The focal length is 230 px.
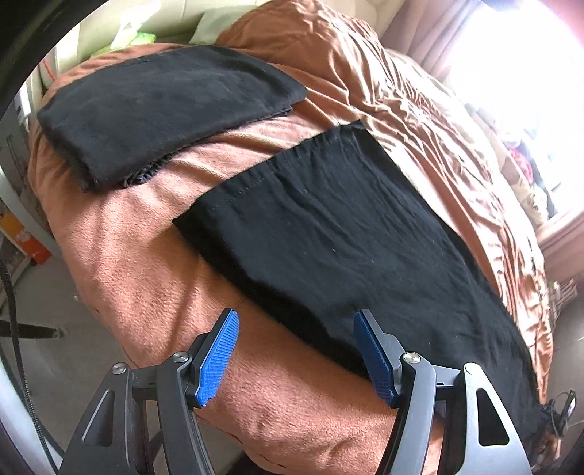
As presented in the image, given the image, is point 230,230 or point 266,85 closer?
point 230,230

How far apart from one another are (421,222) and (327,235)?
153mm

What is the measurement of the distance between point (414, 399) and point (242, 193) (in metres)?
0.150

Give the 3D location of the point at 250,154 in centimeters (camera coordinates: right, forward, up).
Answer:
(-4.1, 19.7, 9.4)

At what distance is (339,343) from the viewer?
13.3 cm

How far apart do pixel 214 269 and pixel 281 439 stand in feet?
0.379

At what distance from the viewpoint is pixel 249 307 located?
0.434 ft

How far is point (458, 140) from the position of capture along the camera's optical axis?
589mm

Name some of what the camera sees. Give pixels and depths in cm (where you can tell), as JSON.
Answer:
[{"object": "bright window", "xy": [540, 73]}, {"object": "orange-brown blanket", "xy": [153, 249], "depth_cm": 12.3}]

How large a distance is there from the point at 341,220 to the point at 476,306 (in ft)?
0.722

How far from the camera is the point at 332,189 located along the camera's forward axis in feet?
0.634

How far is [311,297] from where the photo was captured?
145mm

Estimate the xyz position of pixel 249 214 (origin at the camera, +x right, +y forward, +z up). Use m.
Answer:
(-0.030, 0.146, 0.025)

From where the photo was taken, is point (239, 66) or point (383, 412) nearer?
point (383, 412)

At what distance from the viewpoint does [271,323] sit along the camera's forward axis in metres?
0.133

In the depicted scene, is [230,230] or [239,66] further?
[239,66]

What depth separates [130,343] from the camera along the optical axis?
98 mm

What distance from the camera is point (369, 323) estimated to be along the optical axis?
0.098m
